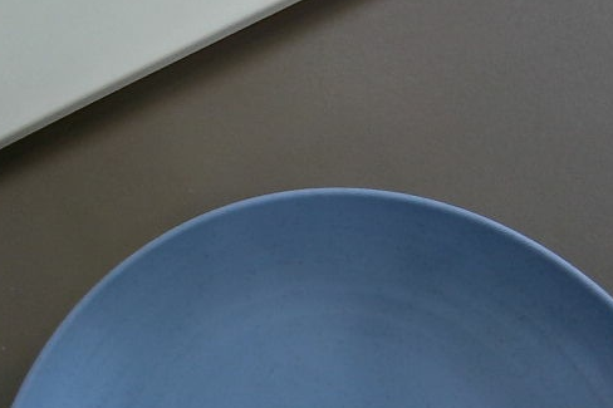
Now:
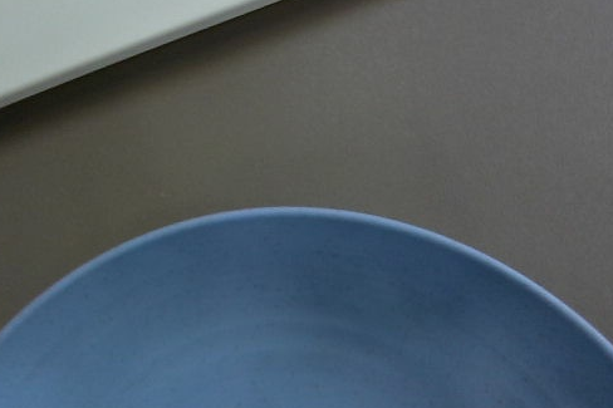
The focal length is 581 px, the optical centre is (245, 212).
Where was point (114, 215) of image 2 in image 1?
[150, 212]
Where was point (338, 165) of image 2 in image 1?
[342, 150]
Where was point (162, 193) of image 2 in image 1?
[190, 190]
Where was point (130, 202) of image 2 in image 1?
[162, 200]
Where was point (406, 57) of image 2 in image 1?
[394, 50]
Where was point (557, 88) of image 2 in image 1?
[529, 65]
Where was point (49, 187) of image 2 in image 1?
[91, 193]
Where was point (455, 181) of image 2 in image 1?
[446, 155]
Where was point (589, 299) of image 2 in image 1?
[572, 246]
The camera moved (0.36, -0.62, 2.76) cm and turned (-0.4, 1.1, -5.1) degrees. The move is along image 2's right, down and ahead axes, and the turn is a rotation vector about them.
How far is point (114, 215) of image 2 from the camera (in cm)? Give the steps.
In image 1: (150, 212)
Lens distortion: small
With the camera's turn undone = (150, 212) rotated by (0.4, -1.1, 5.1) degrees = (139, 199)
Shift in x = 139 - 114 = 25 px
Pixels from centre = 139 - 245 = -106 px
Depth = (focal length × move right - pixels from centre × move ahead) / shift = (581 × 0.36 - (-106) × 2.76) / 25 = (209.16 - (-292.56)) / 25 = 501.72 / 25 = 20.1 cm
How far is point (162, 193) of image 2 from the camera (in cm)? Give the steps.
In image 1: (190, 190)
Lens distortion: small
With the camera's turn undone = (190, 190) rotated by (0.4, -1.1, 5.1) degrees = (181, 181)
Shift in x = 181 - 162 = 19 px
Pixels from centre = 181 - 245 = -64 px
Depth = (focal length × move right - pixels from centre × move ahead) / shift = (581 × 0.36 - (-64) × 2.76) / 19 = (209.16 - (-176.64)) / 19 = 385.8 / 19 = 20.3 cm
